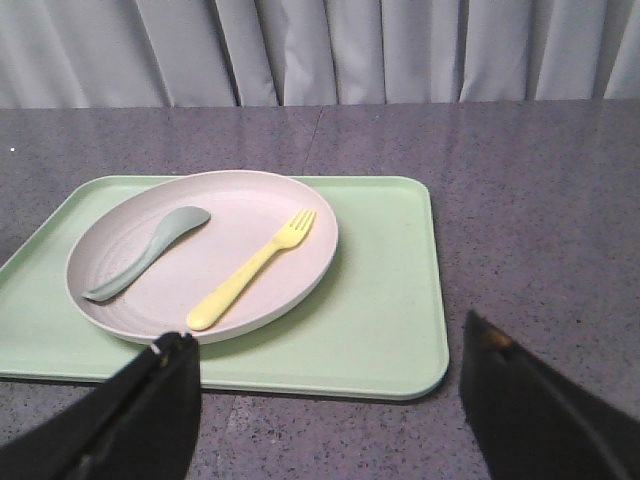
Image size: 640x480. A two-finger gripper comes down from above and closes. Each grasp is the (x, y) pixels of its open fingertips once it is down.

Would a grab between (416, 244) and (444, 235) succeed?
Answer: Yes

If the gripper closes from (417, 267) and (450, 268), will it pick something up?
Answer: Yes

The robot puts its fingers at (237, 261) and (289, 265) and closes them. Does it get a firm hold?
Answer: Yes

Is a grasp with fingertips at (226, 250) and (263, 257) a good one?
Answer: No

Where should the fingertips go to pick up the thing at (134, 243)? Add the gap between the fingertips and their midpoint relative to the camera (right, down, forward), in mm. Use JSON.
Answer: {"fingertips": [[233, 269], [270, 278]], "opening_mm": 36, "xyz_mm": [-55, 38, 417]}

